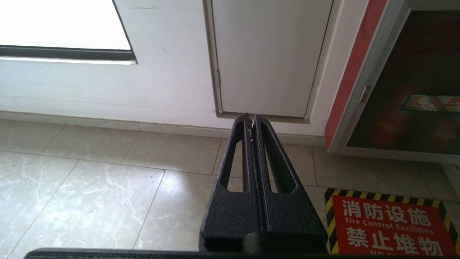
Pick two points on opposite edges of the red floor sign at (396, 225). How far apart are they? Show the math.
True span ≈ 50.2 cm
Opposite edges: (335, 224), (444, 226)
Span in pixels = √((444 − 335)² + (226 − 224)²) = 109 px
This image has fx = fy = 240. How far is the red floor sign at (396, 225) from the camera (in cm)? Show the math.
Distance = focal length × true span ÷ span in pixels = 240 × 50.2 ÷ 109 = 110.5 cm
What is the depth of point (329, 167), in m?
1.35
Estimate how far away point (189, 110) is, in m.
1.43
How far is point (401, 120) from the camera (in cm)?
102.6
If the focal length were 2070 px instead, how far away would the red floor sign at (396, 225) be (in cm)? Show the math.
Distance = focal length × true span ÷ span in pixels = 2070 × 50.2 ÷ 109 = 953.3 cm
